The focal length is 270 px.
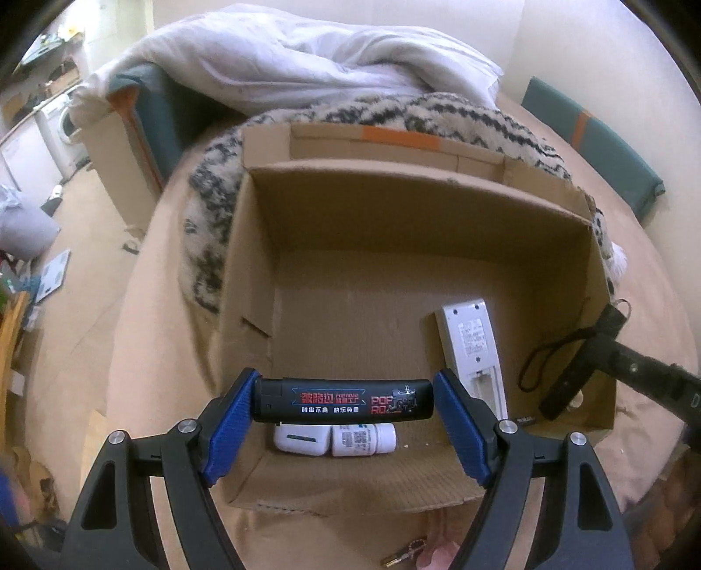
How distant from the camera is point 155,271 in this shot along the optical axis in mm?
257

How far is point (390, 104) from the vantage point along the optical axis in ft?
1.03

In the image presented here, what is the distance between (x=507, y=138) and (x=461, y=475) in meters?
0.46

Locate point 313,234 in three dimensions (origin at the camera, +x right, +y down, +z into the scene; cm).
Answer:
(-2.7, -5.2, 21.4)

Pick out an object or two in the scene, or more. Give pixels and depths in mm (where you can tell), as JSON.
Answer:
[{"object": "black lighter", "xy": [344, 401], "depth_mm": 105}, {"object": "white case", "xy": [302, 439], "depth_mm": 177}, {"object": "white remote", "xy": [473, 351], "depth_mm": 206}, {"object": "small white bottle", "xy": [363, 439], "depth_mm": 178}, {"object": "white duvet", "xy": [306, 57]}, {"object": "brass key", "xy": [403, 553]}]

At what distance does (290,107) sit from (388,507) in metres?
0.53

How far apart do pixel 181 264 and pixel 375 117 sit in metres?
0.30

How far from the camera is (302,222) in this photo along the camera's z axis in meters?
0.19

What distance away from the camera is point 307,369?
212 millimetres

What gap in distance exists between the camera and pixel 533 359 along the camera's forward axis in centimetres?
22.7

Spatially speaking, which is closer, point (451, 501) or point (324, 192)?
point (451, 501)

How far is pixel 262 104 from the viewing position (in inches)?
14.39

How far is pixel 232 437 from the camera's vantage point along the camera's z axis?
0.08 metres

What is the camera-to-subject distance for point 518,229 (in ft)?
0.62

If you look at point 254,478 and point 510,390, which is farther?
point 510,390

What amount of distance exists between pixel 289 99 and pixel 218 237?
339 millimetres

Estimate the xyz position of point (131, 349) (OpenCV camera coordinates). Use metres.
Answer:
(-0.224, 0.052, 0.209)

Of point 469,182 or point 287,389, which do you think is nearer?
point 287,389
